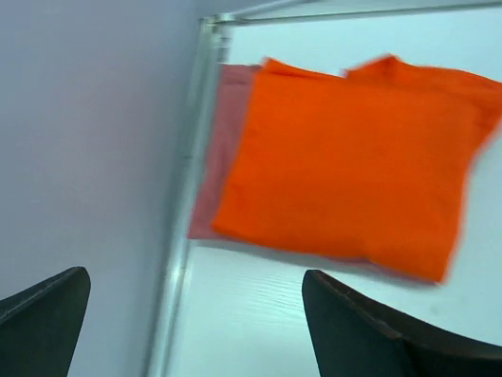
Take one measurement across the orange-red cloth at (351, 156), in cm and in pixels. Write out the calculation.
Real size ≈ 22.0 cm
Opposite edges: (242, 134), (464, 180)
Size in the image = √((464 - 242)² + (180 - 134)²) = 227 px
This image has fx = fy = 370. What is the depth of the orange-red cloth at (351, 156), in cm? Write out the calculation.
Depth = focal length × real size / size in the image = 370 × 22.0 / 227 = 35.9 cm
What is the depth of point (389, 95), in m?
0.35
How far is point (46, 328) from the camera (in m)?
0.11
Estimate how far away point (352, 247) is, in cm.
36.0
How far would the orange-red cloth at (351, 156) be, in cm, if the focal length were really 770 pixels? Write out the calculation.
Depth = focal length × real size / size in the image = 770 × 22.0 / 227 = 74.6 cm
